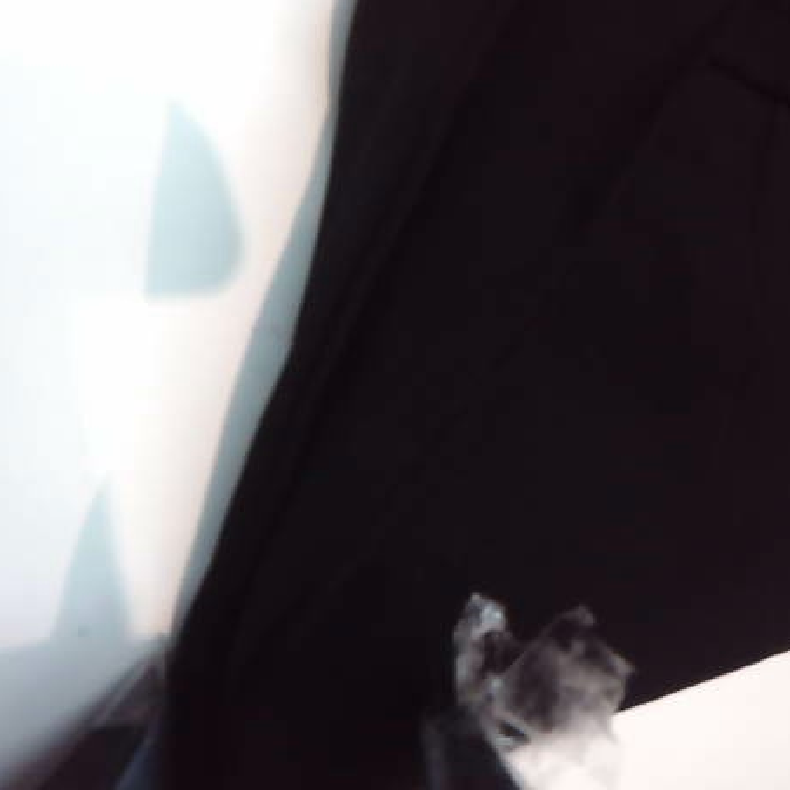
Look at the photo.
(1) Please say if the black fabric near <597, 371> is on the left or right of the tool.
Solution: Right
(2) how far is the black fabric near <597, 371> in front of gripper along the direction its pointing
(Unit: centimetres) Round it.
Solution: Approx. 6 centimetres
